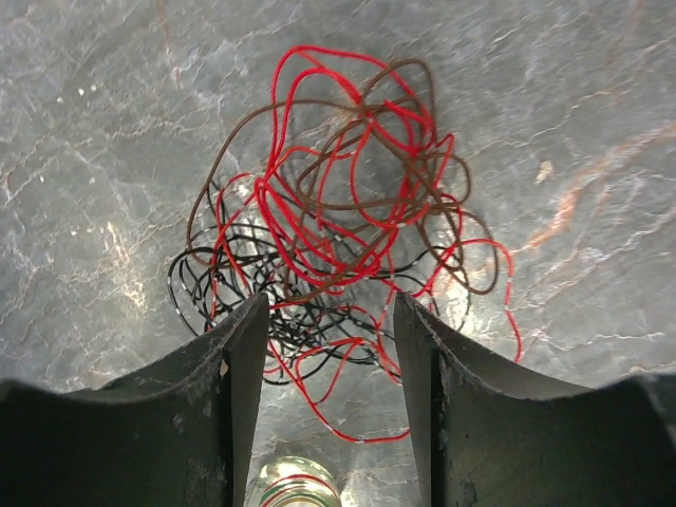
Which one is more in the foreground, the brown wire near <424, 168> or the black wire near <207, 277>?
brown wire
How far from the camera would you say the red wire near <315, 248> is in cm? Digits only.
21
